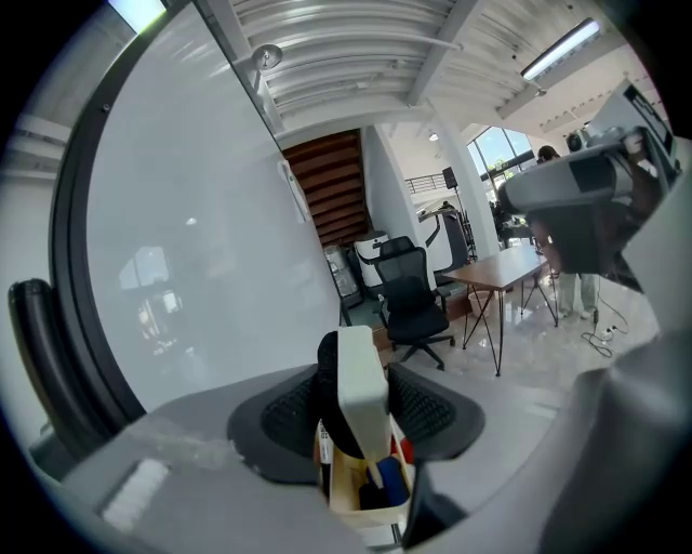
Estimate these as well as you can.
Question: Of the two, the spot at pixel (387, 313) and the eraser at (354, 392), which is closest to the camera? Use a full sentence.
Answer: Of the spot at pixel (387, 313) and the eraser at (354, 392), the shallower in depth is the eraser at (354, 392).

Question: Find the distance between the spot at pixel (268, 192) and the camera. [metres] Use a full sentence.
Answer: The scene depth at the spot at pixel (268, 192) is 0.33 meters.

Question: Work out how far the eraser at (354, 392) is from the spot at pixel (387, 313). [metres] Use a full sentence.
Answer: A straight line from the eraser at (354, 392) to the spot at pixel (387, 313) would be 1.58 meters long.

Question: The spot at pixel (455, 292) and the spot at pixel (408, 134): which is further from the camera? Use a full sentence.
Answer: Of the two, the spot at pixel (455, 292) and the spot at pixel (408, 134), the farther is the spot at pixel (408, 134).

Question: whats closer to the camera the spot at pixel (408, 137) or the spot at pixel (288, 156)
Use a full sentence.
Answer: Of the spot at pixel (288, 156) and the spot at pixel (408, 137), the one nearer the lens is the spot at pixel (288, 156).

